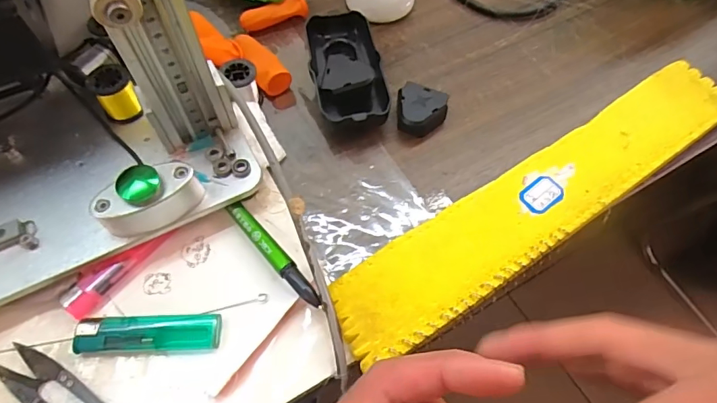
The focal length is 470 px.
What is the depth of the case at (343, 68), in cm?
37.4
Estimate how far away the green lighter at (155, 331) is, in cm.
27.1
